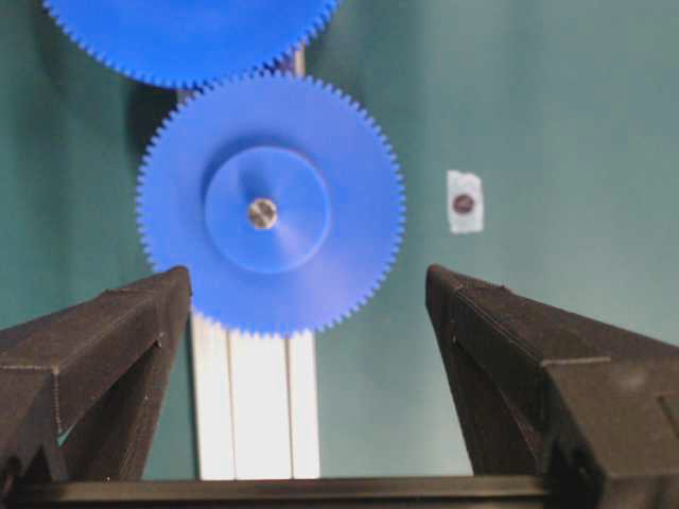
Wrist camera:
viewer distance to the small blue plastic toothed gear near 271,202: 28.0 cm
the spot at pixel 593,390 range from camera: 9.0 cm
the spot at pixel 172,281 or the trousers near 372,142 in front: not found
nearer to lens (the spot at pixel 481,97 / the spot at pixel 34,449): the spot at pixel 34,449
